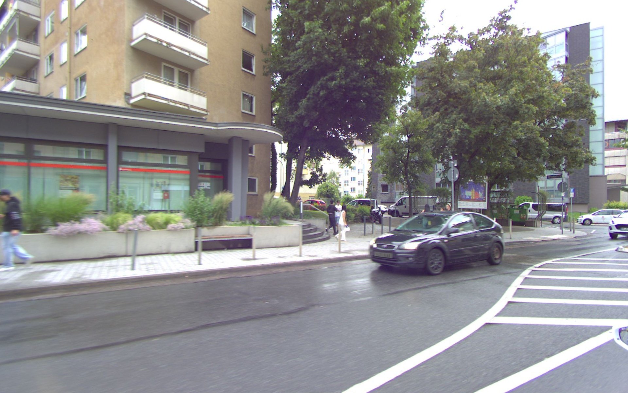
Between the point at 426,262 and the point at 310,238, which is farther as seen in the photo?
the point at 310,238

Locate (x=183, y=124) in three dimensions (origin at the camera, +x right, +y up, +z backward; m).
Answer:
(-5.49, 2.96, -13.34)

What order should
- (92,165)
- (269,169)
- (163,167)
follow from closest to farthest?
(92,165), (163,167), (269,169)

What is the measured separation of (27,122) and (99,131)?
2.12 metres

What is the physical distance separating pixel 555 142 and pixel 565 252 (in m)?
14.5

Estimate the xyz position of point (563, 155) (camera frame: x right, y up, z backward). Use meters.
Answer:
(15.04, 2.53, -19.63)

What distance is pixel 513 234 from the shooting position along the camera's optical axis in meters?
17.0

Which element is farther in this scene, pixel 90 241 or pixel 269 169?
pixel 269 169

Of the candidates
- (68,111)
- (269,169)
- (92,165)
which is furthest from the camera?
(269,169)

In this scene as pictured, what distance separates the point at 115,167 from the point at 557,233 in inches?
882

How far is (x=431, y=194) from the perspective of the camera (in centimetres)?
3080

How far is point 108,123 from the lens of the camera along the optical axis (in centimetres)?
1245

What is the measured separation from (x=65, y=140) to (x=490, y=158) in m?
19.8

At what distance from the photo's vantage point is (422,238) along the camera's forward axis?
24.9 ft

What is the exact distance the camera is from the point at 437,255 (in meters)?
7.57

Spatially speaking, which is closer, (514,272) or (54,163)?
(514,272)

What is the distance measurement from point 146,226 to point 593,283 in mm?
11087

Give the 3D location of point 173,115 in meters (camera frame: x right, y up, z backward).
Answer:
(-5.77, 3.25, -13.04)

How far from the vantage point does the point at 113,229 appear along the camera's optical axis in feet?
30.2

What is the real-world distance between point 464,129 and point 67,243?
1664 centimetres

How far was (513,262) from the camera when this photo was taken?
8.90 m

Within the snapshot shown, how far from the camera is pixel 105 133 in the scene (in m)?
12.6

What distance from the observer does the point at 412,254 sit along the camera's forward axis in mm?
7465
